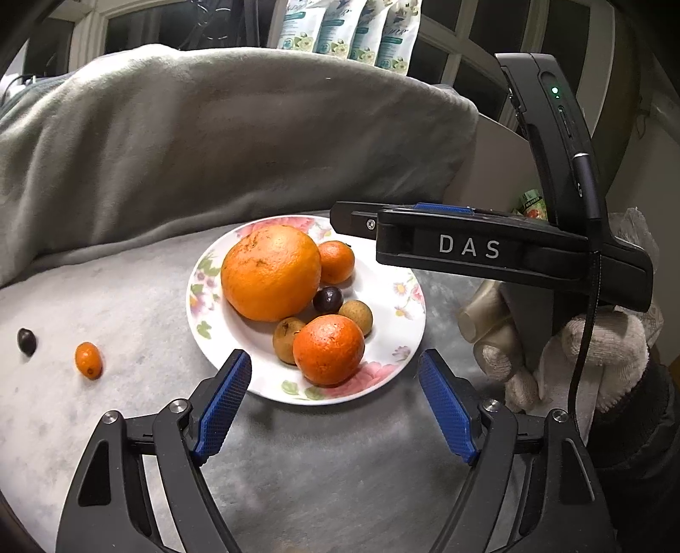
Q: What's the camera depth reading for pixel (334,439)? No need to be exact.
A: 5 inches
Q: For pixel (115,357) and pixel (383,278), whose distance to the camera is larger?
A: pixel (383,278)
Q: Give the depth of pixel (501,159) relative to the camera. No need to be exact.
A: 17 inches
Q: Given pixel (382,86) and pixel (378,336), return the one closer to the camera.
A: pixel (378,336)
Q: Find the depth of pixel (162,212). No need to be exact.
A: 9 inches
Q: In the actual world, pixel (501,159) is how far from pixel (115,357)? No need to be exact.
A: 26 inches
Q: Based on this photo, what's the distance between pixel (382,86) and pixel (334,439)? No need to be exact.
A: 13 inches
